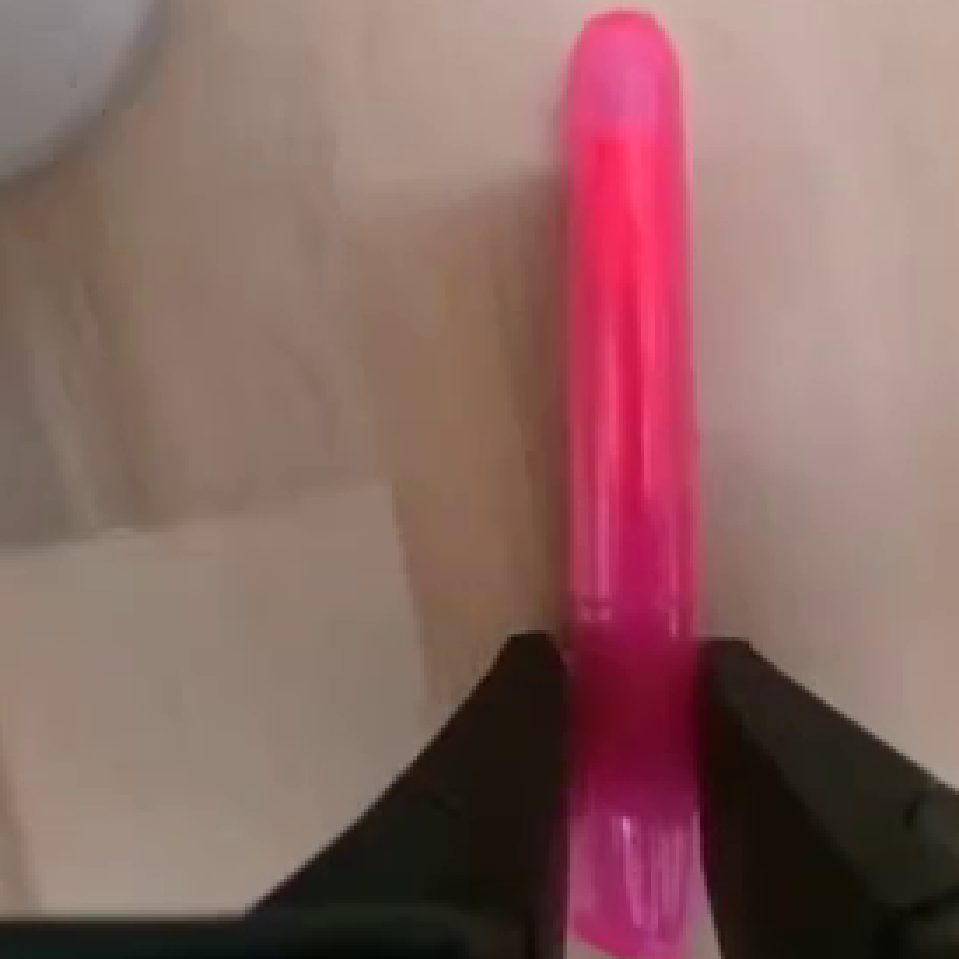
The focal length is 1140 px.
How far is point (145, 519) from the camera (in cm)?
10.4
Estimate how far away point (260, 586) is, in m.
0.106
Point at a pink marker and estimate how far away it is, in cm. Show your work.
Pixel: (631, 376)
Edges: (570, 490), (693, 489)
Size in the image = √((693 - 570)² + (490 - 489)²) = 123 px
True size ≈ 1.1 cm
Distance from the camera = focal length · true size / size in the image = 1140 · 1.1 / 123 = 10.2 cm
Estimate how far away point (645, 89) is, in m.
0.098
